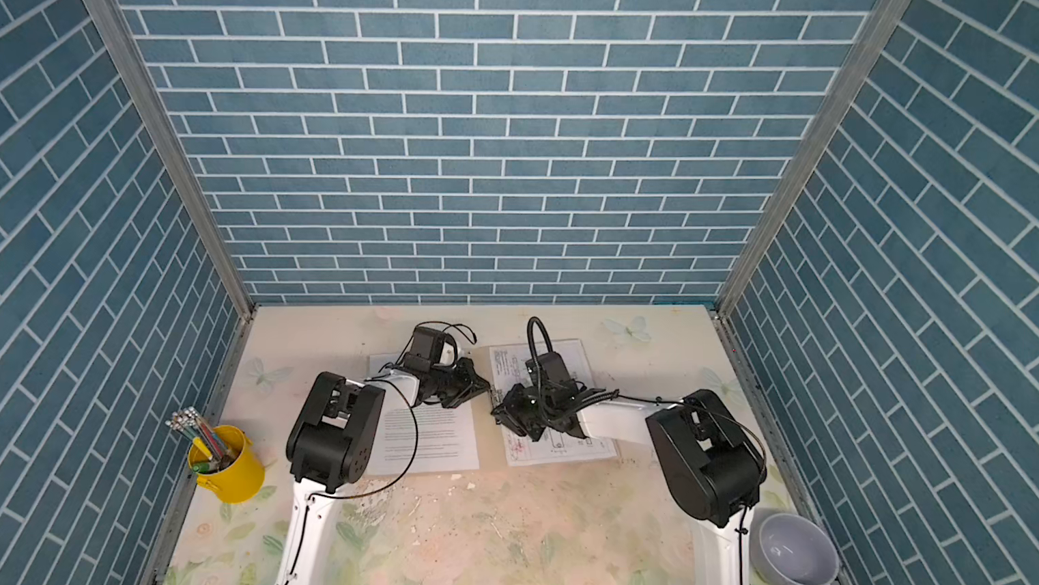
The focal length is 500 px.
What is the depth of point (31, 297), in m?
0.651
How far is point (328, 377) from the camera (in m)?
0.666
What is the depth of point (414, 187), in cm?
103.7
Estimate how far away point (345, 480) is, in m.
0.634
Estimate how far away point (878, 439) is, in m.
0.813
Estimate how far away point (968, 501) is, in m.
0.667
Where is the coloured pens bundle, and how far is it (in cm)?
(187, 422), 82.7 cm
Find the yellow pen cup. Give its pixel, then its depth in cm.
(235, 472), 84.2 cm
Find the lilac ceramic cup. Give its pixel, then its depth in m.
(790, 555), 0.857 m
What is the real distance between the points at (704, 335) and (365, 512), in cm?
88.2
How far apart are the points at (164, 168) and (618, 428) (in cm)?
94.3
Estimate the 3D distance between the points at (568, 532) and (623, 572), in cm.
10.7
